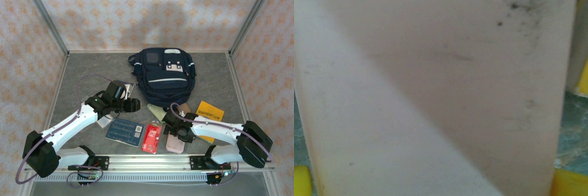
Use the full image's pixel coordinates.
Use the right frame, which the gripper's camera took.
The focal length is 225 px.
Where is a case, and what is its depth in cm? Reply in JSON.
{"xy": [427, 89], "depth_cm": 7.1}
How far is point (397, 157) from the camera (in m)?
0.078
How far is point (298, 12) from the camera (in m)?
0.067
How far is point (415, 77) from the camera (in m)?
0.070
